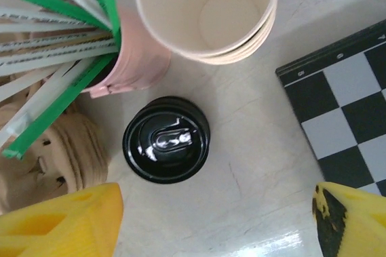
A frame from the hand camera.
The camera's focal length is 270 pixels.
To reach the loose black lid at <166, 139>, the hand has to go left.
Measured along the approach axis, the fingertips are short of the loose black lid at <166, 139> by 17.7 centimetres.
